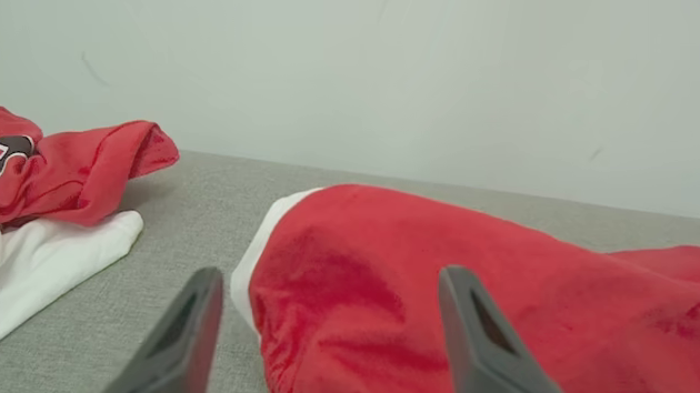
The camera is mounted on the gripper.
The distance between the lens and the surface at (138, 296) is 25.3 centimetres.
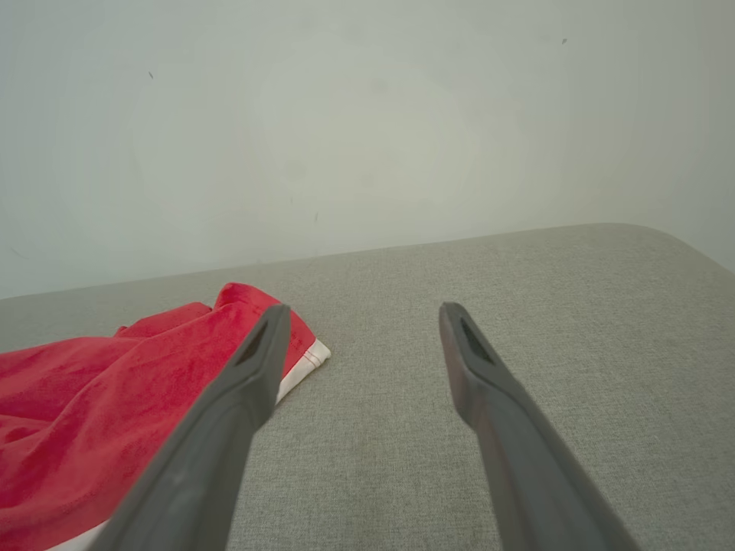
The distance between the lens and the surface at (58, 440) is 21.5 centimetres.
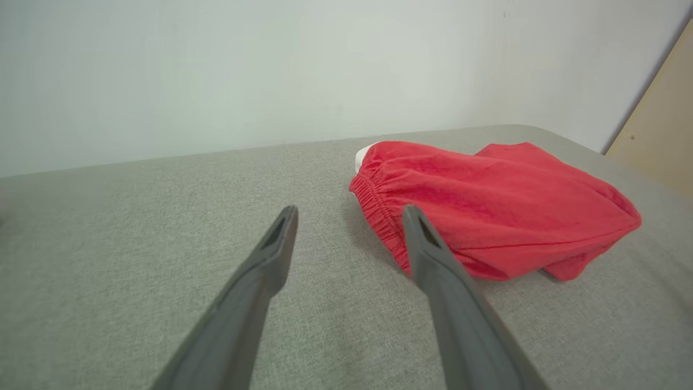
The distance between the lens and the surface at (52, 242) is 18.2 centimetres.
